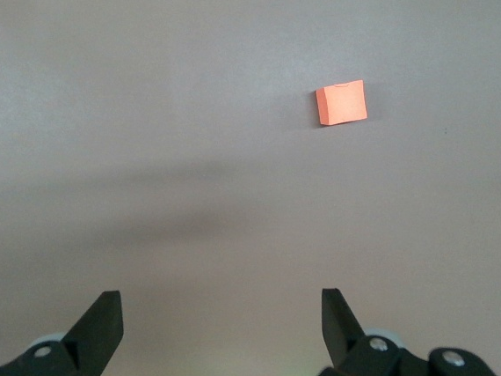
In the camera picture, the jaws need to travel toward the orange block by going up.
To line the gripper up with the orange block, it needs to move 167 mm to the right.
The along-axis distance from the fingertips to the orange block works out to 389 mm.
